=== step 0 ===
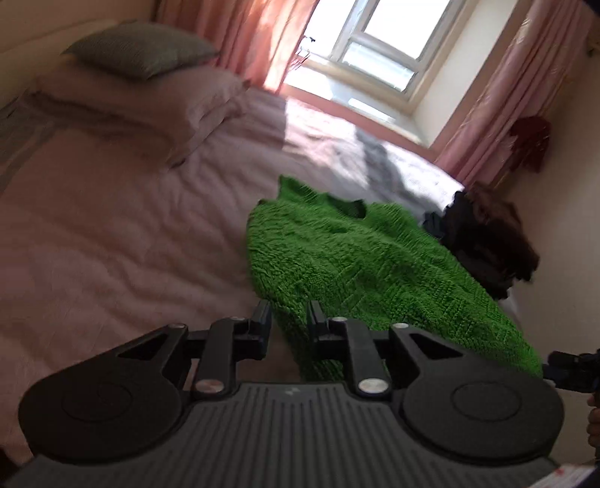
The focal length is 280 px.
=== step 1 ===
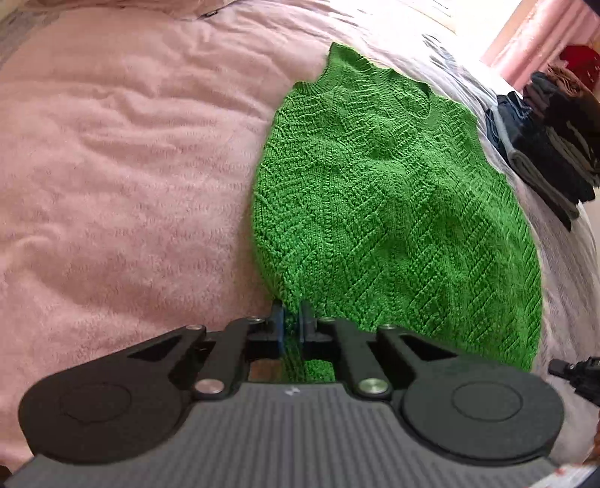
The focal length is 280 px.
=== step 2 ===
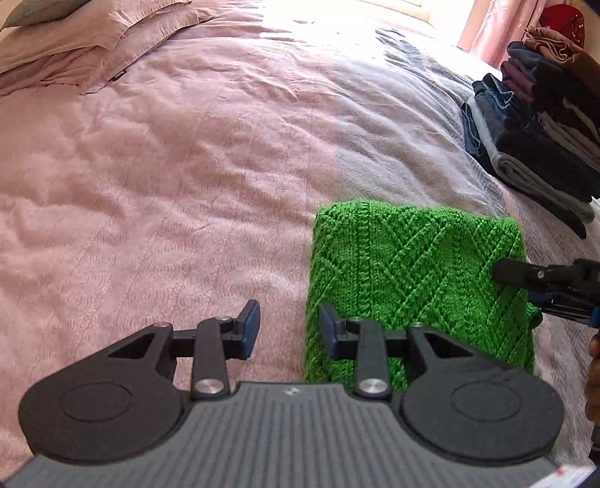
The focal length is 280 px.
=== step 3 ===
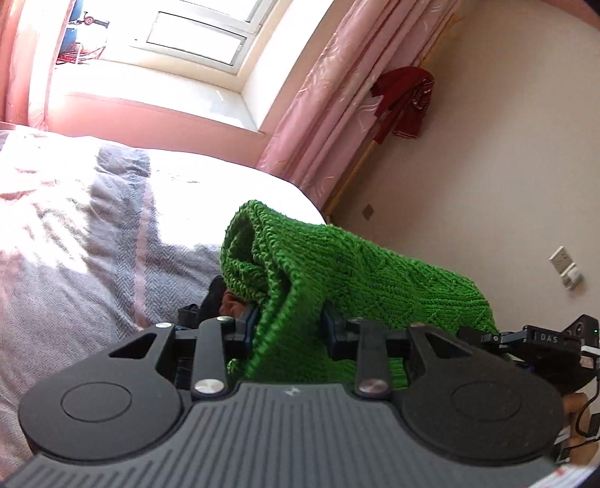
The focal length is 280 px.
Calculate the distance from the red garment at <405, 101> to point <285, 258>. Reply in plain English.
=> distance from the red garment at <405, 101> to point <285, 258> is roughly 147.2 cm
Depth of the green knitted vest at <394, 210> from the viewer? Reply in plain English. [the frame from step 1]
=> The distance between the lens and the green knitted vest at <394, 210> is 25.8 cm.
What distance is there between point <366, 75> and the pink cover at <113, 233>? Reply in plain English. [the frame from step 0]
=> A straight line from point <366, 75> to the pink cover at <113, 233> would be 260.3 cm long.
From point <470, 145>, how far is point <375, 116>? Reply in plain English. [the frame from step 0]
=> The vector from point <470, 145> to point <375, 116> has a length of 73.5 cm.
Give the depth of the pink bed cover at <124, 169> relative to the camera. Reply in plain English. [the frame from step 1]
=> Relative to the camera, the pink bed cover at <124, 169> sits at a depth of 23.8 cm.
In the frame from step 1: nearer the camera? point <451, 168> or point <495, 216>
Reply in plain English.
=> Between point <495, 216> and point <451, 168>, the nearer to the camera turns out to be point <495, 216>.
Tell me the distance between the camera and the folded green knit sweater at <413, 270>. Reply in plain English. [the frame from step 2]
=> The folded green knit sweater at <413, 270> has a depth from the camera of 17.2 cm.
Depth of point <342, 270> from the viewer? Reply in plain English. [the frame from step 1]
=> Point <342, 270> sits 22.1 cm from the camera.
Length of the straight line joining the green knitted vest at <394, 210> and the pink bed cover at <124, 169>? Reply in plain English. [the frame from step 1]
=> Between the green knitted vest at <394, 210> and the pink bed cover at <124, 169>, the distance is 27.2 cm.
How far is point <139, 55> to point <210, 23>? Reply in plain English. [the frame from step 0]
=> A string stretched from point <139, 55> to point <210, 23> would measure 119.0 cm.
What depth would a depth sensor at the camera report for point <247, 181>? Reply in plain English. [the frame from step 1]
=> Point <247, 181> lies at roughly 26.3 cm from the camera.
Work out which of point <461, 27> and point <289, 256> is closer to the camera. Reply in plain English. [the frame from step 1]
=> Checking point <461, 27> against point <289, 256>, the one with less depth is point <289, 256>.
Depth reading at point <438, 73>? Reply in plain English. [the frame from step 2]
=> In camera coordinates, point <438, 73> has a depth of 59.5 cm.
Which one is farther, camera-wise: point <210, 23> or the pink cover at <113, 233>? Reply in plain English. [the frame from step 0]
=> Comparing how far point <210, 23> and the pink cover at <113, 233> are from the camera, the farther is point <210, 23>.
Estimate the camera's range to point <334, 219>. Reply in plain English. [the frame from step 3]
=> Point <334, 219> is at a depth of 203.6 cm.
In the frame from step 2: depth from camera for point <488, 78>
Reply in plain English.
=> Seen from the camera, point <488, 78> lies at a depth of 40.1 cm.
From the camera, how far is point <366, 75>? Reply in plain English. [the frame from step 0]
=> Point <366, 75> is at a depth of 229.7 cm.
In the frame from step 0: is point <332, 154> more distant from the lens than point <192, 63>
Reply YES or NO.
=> YES
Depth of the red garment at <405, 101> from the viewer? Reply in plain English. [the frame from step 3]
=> The distance from the camera to the red garment at <405, 101> is 126.3 cm.
